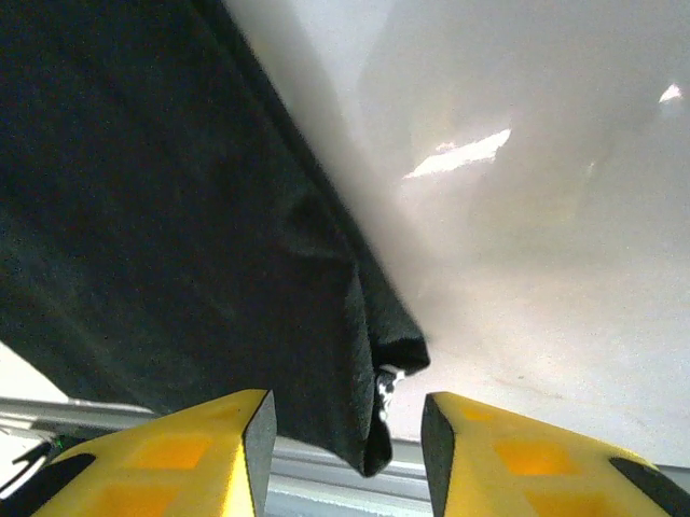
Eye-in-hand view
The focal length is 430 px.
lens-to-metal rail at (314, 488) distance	11.3 in.
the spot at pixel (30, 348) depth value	9.4 in.
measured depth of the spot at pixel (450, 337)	5.0 in.
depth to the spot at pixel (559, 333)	4.3 in.
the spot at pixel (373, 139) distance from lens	3.5 in.
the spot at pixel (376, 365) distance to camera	5.1 in.
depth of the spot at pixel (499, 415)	3.0 in.
